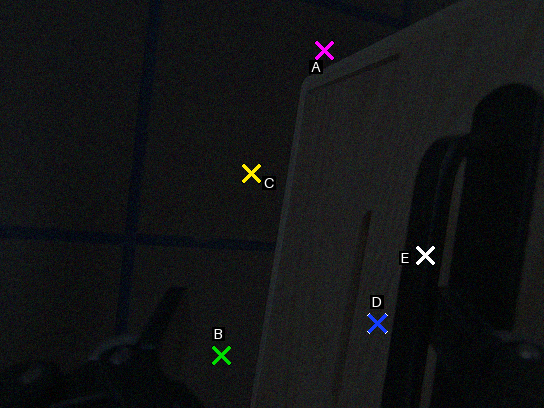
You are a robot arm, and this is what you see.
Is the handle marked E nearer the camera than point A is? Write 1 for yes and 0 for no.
1

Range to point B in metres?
0.376 m

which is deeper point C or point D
point C

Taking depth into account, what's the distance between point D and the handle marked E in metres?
0.087 m

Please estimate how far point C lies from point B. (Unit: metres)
0.173 m

